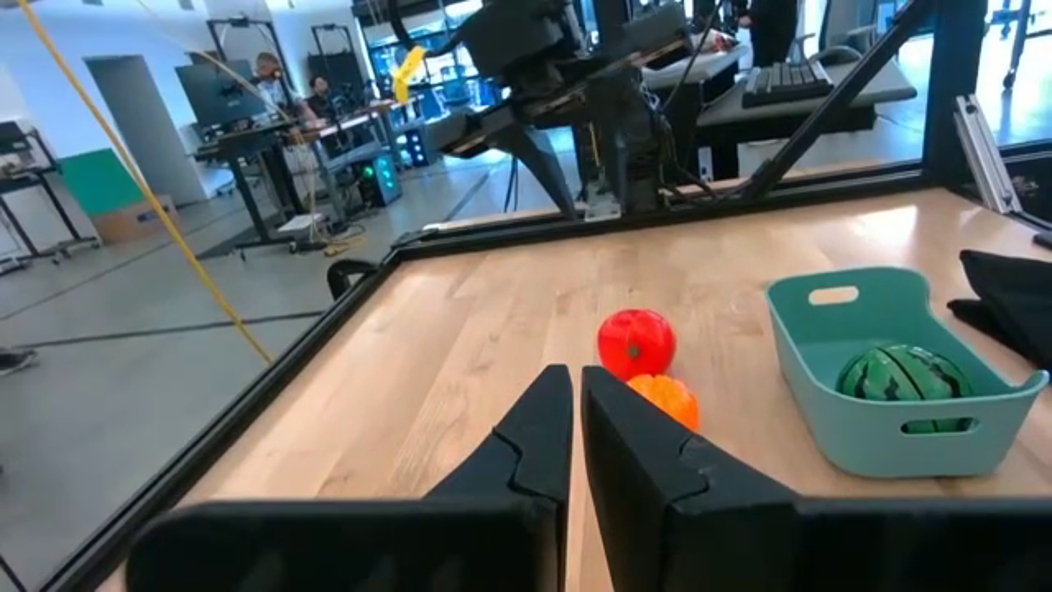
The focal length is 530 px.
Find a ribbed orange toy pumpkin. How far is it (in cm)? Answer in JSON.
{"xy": [663, 388], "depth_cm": 34.2}
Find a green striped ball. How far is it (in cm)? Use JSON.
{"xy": [896, 372], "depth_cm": 28.8}
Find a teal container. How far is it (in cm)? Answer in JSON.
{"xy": [824, 331], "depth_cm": 39.9}
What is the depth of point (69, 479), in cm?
201.3
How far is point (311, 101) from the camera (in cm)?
408.7
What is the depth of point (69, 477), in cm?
202.5
